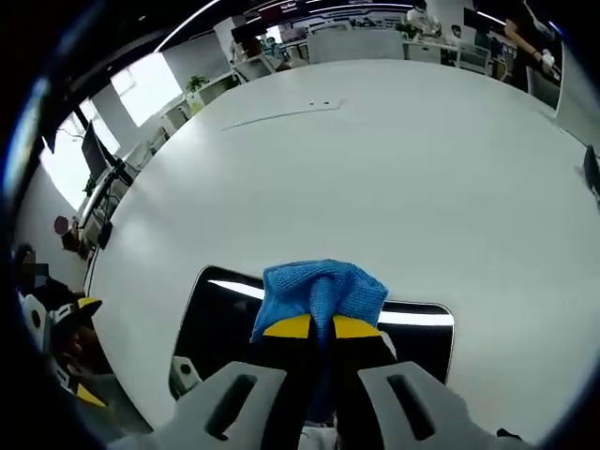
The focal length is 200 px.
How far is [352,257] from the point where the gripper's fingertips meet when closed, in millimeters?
47

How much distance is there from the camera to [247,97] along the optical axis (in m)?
0.555

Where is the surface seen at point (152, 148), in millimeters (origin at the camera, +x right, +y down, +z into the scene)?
(-3859, -1936, 3339)

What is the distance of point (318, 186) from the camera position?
21.0cm

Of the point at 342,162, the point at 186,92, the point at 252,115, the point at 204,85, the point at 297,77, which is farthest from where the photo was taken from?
the point at 186,92

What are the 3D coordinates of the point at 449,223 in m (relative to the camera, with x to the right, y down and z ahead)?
(0.126, -0.004, 0.146)

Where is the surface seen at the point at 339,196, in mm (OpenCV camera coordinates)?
(29, -32, 194)

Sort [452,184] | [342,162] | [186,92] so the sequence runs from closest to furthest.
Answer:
[452,184]
[342,162]
[186,92]

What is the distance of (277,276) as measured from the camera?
0.375ft

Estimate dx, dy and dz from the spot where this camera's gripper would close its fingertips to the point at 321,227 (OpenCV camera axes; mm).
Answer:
(-2, -56, 52)

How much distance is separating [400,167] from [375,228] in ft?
0.288

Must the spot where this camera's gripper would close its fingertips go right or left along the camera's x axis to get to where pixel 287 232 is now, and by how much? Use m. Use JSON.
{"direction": "left", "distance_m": 0.033}

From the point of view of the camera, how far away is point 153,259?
0.731ft

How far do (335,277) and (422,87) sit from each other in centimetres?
49.4

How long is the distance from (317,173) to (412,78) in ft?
1.573

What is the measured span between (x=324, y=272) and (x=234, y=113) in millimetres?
552

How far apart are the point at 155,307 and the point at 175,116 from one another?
5.155 metres

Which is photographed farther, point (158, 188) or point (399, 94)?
point (158, 188)

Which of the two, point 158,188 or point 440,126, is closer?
point 440,126

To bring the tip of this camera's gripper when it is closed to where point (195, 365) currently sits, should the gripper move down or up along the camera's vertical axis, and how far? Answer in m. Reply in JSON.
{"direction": "down", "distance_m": 0.071}

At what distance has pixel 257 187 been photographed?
237 mm

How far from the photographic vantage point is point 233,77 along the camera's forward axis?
3.092 meters

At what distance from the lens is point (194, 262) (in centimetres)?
19.7

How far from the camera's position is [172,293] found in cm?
18.0

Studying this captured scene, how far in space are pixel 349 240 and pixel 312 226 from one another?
37 mm

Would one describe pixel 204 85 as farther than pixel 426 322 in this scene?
Yes

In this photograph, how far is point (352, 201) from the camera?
0.187 metres
